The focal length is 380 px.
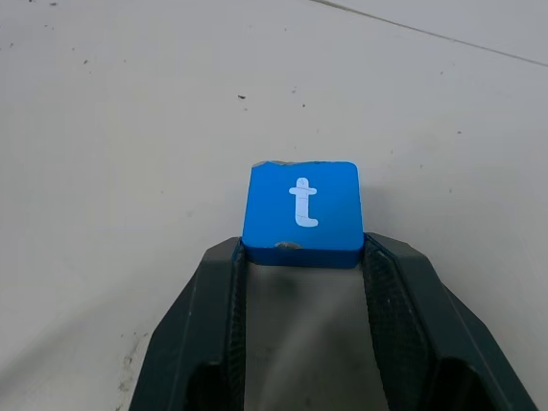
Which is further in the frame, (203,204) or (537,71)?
(537,71)

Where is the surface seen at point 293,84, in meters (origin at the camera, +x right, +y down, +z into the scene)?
(0.008, -0.048, 0.152)

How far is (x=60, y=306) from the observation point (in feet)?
0.326

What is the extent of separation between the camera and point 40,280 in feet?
0.342

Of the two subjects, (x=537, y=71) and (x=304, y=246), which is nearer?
(x=304, y=246)

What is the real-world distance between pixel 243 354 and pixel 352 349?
2.9cm

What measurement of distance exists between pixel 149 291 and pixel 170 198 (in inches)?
1.22

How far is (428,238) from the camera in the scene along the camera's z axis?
0.109 meters

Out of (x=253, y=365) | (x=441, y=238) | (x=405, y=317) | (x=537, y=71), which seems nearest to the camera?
(x=405, y=317)

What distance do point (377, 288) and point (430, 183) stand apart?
0.050 metres

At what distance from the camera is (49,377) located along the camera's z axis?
0.291 ft

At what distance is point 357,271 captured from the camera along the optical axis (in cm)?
10.0

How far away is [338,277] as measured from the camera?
102 mm

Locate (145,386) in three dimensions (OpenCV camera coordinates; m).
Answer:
(-0.019, 0.027, 0.056)

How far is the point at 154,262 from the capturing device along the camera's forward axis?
0.106m

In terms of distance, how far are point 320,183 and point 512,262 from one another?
5.7cm

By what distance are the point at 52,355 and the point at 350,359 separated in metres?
0.073

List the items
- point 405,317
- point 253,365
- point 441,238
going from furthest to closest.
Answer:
point 441,238, point 253,365, point 405,317

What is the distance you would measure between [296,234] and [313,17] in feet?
0.442

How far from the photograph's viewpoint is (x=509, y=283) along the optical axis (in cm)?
10.0

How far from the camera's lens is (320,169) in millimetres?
102

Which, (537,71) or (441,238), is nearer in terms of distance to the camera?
(441,238)

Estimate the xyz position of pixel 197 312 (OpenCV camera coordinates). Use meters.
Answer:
(-0.013, 0.019, 0.066)
